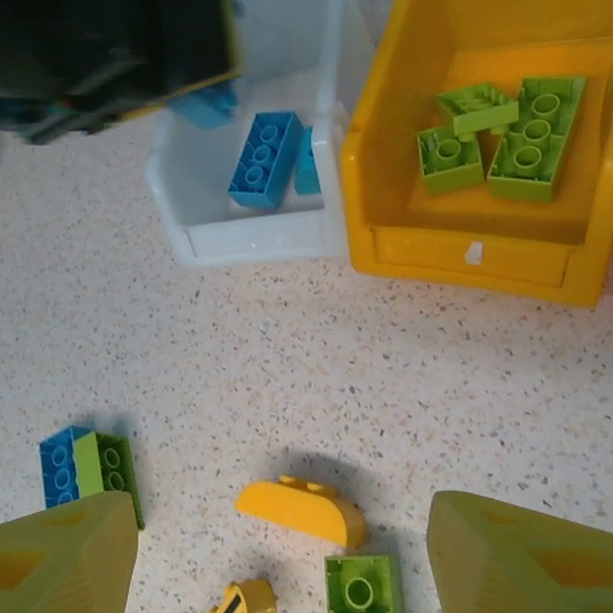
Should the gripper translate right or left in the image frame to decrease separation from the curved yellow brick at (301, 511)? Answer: Right
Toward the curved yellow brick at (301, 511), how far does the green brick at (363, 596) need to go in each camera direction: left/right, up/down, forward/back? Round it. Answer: Left: 3cm, up: 4cm, forward: 1cm
